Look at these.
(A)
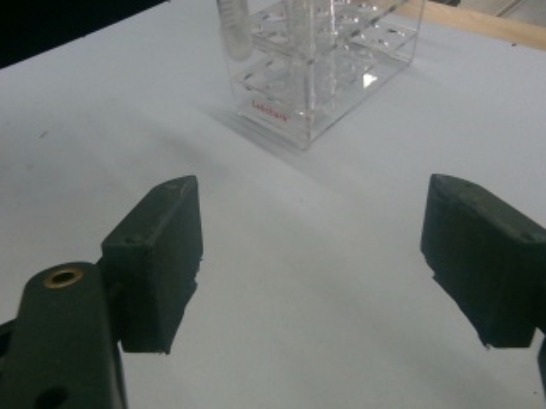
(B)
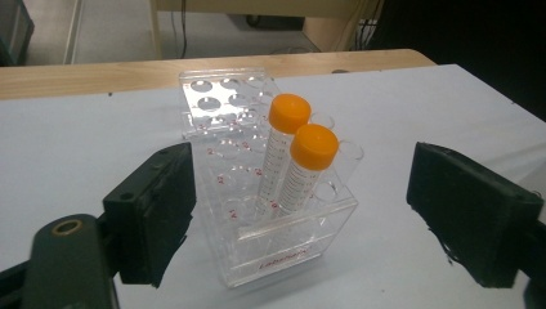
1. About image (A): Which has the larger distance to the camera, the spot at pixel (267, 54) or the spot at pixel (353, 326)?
The spot at pixel (267, 54).
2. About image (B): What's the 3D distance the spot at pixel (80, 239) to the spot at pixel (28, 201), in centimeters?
21 cm.
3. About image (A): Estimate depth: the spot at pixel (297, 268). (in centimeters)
21 cm.
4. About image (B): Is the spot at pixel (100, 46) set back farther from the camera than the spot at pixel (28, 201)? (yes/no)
Yes.
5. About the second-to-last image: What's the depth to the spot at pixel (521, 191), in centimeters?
23 cm.
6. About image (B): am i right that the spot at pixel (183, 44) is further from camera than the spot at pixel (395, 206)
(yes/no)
Yes.
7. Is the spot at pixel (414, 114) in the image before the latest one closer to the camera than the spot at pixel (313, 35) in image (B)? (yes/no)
Yes.
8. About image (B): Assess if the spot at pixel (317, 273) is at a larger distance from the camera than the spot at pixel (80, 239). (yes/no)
Yes.
